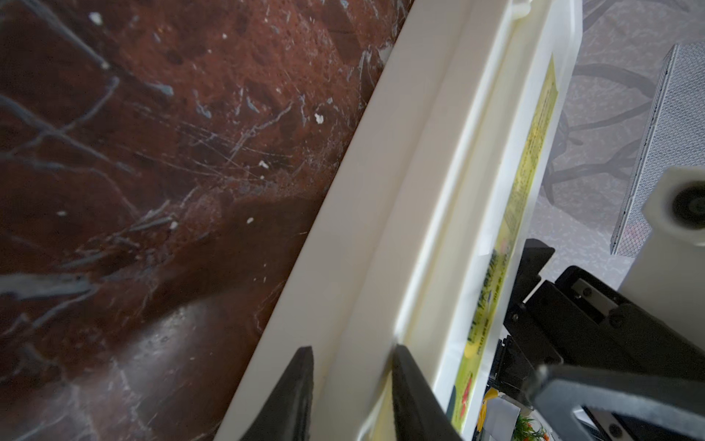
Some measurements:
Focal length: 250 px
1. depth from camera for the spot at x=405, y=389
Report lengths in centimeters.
7.2 centimeters
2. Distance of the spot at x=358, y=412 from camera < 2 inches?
nope
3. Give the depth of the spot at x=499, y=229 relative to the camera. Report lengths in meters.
0.117 meters
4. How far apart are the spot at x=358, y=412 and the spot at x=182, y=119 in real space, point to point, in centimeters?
11.9 centimeters
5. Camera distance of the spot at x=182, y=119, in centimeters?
9.2 centimeters
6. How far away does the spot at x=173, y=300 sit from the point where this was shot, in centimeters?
10.0 centimeters
